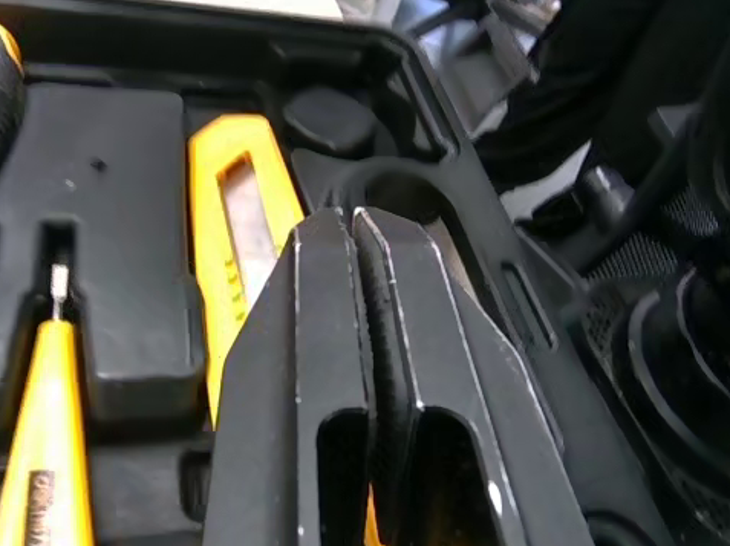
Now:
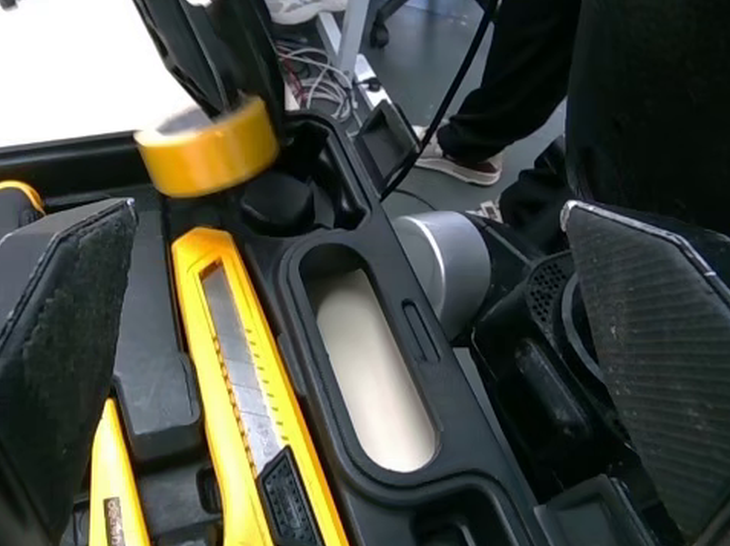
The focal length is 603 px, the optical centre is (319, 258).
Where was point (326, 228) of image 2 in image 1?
[398, 158]
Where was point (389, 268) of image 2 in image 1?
[481, 219]
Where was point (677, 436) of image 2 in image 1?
on the gripper
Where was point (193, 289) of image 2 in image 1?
[215, 192]
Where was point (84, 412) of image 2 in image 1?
on the gripper
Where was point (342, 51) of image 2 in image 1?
hidden
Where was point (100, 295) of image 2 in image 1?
on the gripper
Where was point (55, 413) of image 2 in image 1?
on the gripper
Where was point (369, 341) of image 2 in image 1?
hidden
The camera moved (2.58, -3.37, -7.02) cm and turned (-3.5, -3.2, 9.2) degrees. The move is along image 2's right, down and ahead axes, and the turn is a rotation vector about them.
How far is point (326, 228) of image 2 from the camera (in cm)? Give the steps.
Same point in image 1: (398, 158)
Lens distortion: small
Without the rotation = (398, 158) rotated by (3.5, 3.2, -9.2) degrees = (413, 104)
Shift in y = 104 − 228 = -124 px
Pixels from centre = 104 − 258 = -154 px
Depth = (focal length × move down − pixels from centre × move ahead) / shift = (603 × (-3.37) − (-154) × (-7.02)) / (-124) = (-2032.11 − 1081.08) / (-124) = -3113.19 / (-124) = 25.1 cm
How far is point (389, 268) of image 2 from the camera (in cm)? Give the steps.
Same point in image 1: (481, 219)
Lens distortion: small
Without the rotation = (481, 219) rotated by (3.5, 3.2, -9.2) degrees = (507, 152)
Shift in x = 507 − 389 = 118 px
Pixels from centre = 507 − 319 = 188 px
Depth = (focal length × move right − pixels from centre × move ahead) / shift = (603 × 2.58 − 188 × (-7.02)) / 118 = (1555.74 − (-1319.76)) / 118 = 2875.5 / 118 = 24.4 cm
